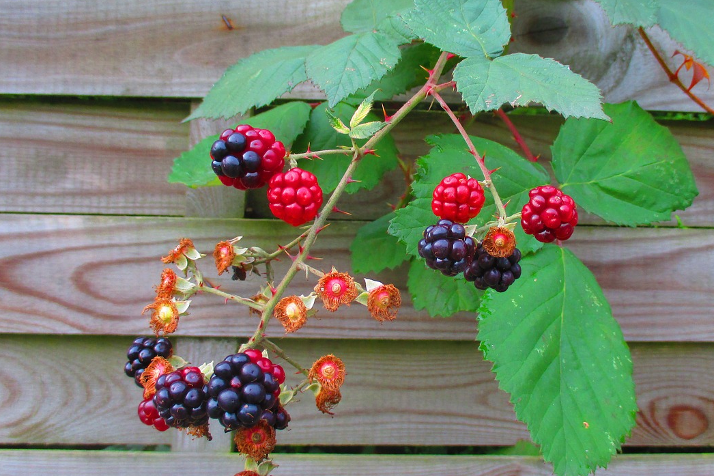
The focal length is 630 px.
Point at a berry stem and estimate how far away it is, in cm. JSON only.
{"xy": [476, 157], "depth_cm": 17.5}
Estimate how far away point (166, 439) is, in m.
0.29
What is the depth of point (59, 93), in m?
0.28
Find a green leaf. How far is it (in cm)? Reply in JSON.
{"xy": [562, 362], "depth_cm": 21.4}
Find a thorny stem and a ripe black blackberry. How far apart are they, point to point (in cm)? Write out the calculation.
Thorny stem: at (330, 206), depth ≈ 17.3 cm
Ripe black blackberry: at (245, 390), depth ≈ 16.2 cm
Gap across the image ≈ 5.2 cm
Depth gap = 17.3 − 16.2 = 1.1 cm
Total distance = √(gap across the image² + depth gap²) = √(5.2² + 1.1²) = 5.3 cm
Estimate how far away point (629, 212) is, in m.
0.24
